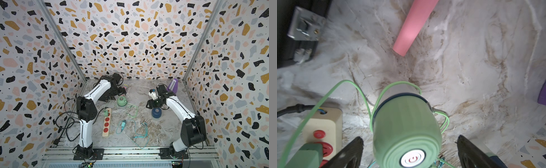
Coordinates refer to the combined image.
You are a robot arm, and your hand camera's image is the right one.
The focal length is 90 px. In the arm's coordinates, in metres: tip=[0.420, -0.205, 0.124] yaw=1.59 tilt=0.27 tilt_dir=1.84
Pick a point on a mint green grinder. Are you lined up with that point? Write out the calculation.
Mint green grinder: at (406, 127)
Where the gripper would land: (410, 140)
Error right in the image ~ -0.003 m
Error up in the image ~ 0.015 m
Image right, in the arm's axes = (cos(yaw), sin(yaw)) = (cos(1.59), sin(1.59)) = (-0.019, 1.000)
Image up, in the arm's axes = (-sin(yaw), cos(yaw)) = (-1.000, -0.019)
Move = error right * image right + error up * image up = -0.003 * (-0.019, 1.000) + 0.015 * (-1.000, -0.019) = (-0.015, -0.003) m
New position = tip + move = (0.420, -0.205) + (-0.015, -0.003) = (0.405, -0.208) m
Length of the move = sqrt((-0.015)**2 + (-0.003)**2) = 0.015 m
Lined up (within 0.02 m)? 0.015 < 0.02, so yes
